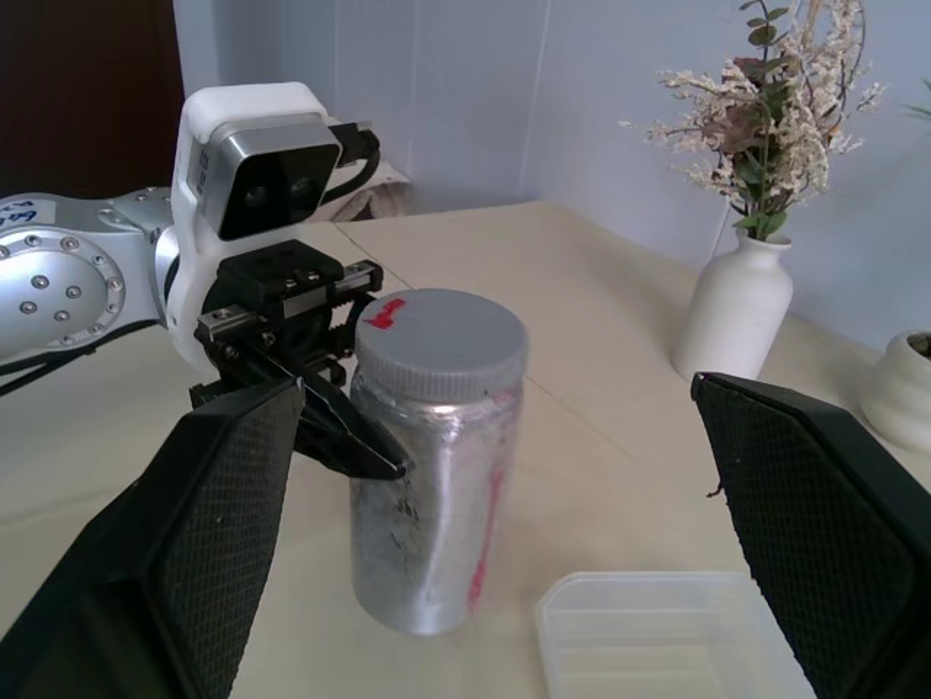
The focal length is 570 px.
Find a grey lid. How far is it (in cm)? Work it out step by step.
Location: (438, 345)
Edges: (357, 345), (528, 345)
Size in the image = 528 - 357 = 171 px
True size ≈ 5.7 cm
Depth = focal length × true size / size in the image = 570 × 5.7 / 171 = 19.0 cm
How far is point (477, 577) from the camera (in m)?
0.240
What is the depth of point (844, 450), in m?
0.068
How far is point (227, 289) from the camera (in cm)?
21.2
